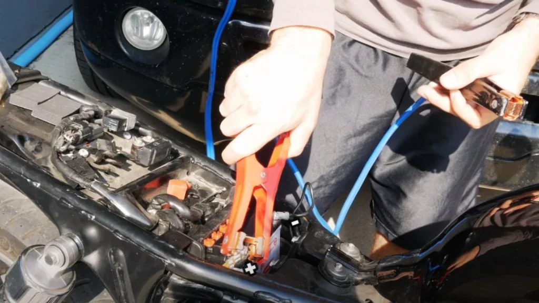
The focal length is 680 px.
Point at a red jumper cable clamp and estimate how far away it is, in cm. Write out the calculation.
Location: (264, 204)
Edge pixels: (232, 266), (281, 134)
Apparent size = √((281 − 232)² + (266 − 134)²) = 141 px
True size ≈ 15.4 cm
Depth = focal length × true size ÷ apparent size = 680 × 15.4 ÷ 141 = 74.3 cm
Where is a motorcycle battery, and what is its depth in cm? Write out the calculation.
Location: (262, 265)
Edge pixels: (206, 250), (280, 250)
Apparent size = 280 − 206 = 74 px
True size ≈ 8.5 cm
Depth = focal length × true size ÷ apparent size = 680 × 8.5 ÷ 74 = 78.1 cm
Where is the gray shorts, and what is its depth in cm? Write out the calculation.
Location: (408, 158)
Edge pixels: (326, 72), (455, 216)
Apparent size = √((455 − 326)² + (216 − 72)²) = 193 px
True size ≈ 27.1 cm
Depth = focal length × true size ÷ apparent size = 680 × 27.1 ÷ 193 = 95.5 cm
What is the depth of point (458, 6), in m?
0.846
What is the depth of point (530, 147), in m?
1.053
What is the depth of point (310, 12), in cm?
72.5
